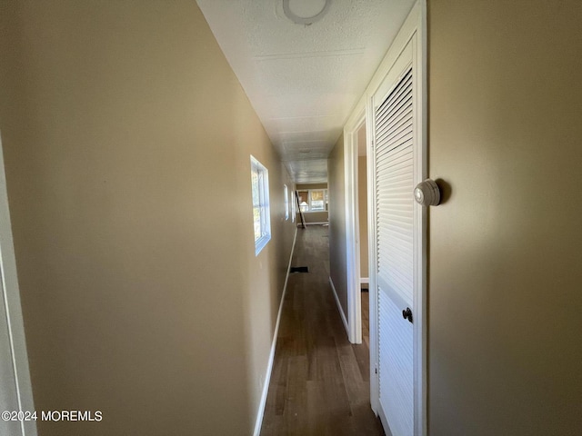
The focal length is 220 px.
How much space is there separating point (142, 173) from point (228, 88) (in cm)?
87

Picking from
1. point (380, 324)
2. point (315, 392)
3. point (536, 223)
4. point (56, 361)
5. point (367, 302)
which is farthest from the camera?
point (367, 302)

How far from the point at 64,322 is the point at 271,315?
2194 mm

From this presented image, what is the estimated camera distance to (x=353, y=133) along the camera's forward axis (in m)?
2.17

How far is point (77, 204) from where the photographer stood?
0.40 m

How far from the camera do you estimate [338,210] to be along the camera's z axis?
3176mm

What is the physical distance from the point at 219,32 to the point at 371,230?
144 cm

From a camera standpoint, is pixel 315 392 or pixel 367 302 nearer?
pixel 315 392

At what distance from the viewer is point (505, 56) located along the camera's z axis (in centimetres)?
51

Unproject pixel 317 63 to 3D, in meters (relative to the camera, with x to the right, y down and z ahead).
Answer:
(0.15, -0.84, 1.19)

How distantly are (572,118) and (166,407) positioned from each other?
114 cm

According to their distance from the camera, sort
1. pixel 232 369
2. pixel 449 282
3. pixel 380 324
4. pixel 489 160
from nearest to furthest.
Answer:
1. pixel 489 160
2. pixel 449 282
3. pixel 232 369
4. pixel 380 324

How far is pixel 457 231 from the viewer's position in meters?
0.69

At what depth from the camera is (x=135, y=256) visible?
1.74 feet

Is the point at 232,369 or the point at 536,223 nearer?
the point at 536,223

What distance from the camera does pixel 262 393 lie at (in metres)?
1.74

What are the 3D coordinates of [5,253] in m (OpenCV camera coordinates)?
(-0.40, 0.05, 0.30)

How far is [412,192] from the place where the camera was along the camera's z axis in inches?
38.7

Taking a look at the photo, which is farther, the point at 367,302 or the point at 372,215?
the point at 367,302

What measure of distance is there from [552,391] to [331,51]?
1.40 meters

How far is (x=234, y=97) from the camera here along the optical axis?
1283 millimetres

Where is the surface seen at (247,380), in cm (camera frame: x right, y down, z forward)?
(-27, 102, 137)

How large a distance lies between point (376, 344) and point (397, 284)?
0.74 metres
